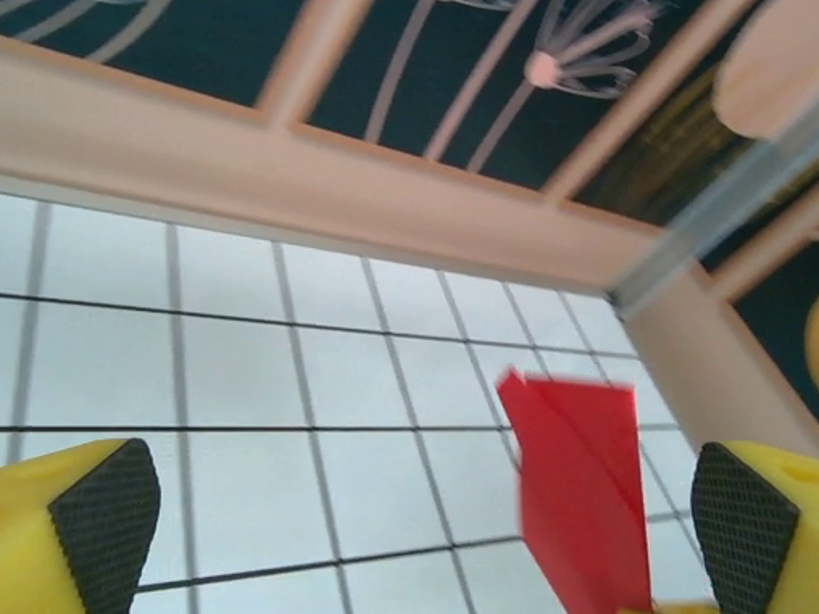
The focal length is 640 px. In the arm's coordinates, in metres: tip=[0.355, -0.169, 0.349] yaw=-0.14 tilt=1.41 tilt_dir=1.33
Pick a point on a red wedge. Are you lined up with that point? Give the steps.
Red wedge: at (579, 493)
Where the gripper would land if it went straight down: below the picture
Offset right in the picture ≈ 0.173 m
Offset up in the picture ≈ 0.118 m
Picture right, in the arm's axes = (cos(yaw), sin(yaw)) = (cos(-0.14), sin(-0.14)) = (0.990, -0.140)
Picture up, in the arm's axes = (-sin(yaw), cos(yaw)) = (0.140, 0.990)
Move = offset right × picture right + offset up × picture up = 0.173 × (0.990, -0.140) + 0.118 × (0.140, 0.990) = (0.188, 0.093) m
New position = tip + move = (0.355, -0.169) + (0.188, 0.093) = (0.543, -0.076) m
Length of the move = √(0.188² + 0.093²) = 0.210 m
Lined up (within 0.02 m)? 0.210 ≥ 0.02, so no
